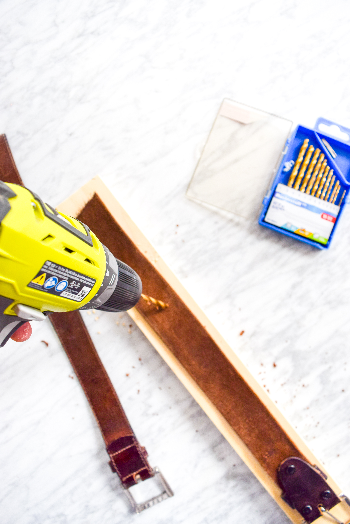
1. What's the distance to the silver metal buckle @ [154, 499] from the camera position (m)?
0.448 m
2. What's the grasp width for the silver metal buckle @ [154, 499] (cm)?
5.1 cm
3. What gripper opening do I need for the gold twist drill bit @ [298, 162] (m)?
0.006 m
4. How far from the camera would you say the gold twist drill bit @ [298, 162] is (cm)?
43.7 cm
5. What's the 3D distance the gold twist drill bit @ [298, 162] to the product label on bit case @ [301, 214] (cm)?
6.0 cm
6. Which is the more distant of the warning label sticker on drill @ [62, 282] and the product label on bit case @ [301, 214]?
the product label on bit case
